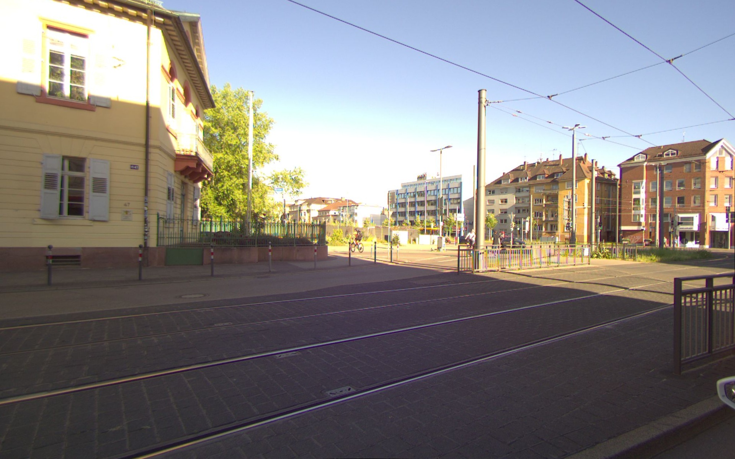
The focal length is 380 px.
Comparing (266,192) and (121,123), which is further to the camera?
(266,192)

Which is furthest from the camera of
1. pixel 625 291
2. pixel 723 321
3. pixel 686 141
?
pixel 686 141

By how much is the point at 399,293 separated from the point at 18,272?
11.1m

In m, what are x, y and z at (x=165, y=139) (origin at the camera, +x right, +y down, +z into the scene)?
(-8.30, -3.63, 15.28)

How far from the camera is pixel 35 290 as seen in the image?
28.3 ft

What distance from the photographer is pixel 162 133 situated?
14.8 m

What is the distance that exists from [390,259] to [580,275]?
873cm

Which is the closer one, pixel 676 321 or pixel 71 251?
pixel 676 321

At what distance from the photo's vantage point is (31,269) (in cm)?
1158

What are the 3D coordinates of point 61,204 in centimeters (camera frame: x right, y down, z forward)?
(-1036, -88, 1263)

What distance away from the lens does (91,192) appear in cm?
1286

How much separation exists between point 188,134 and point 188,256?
17.8ft

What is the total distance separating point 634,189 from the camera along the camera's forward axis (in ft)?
261

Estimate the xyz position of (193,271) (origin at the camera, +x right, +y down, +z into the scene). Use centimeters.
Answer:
(-574, 122, 1223)

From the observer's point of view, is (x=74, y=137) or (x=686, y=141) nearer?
(x=74, y=137)

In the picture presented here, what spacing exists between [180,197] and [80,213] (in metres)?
6.15

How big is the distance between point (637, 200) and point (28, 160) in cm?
9520

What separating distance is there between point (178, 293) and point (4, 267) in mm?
7914

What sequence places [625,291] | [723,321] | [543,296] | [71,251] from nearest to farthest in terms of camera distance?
1. [723,321]
2. [543,296]
3. [625,291]
4. [71,251]

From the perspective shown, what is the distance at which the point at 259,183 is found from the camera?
191ft

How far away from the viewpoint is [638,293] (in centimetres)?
881

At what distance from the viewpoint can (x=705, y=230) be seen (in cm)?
7418

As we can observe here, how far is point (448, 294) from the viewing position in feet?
27.6
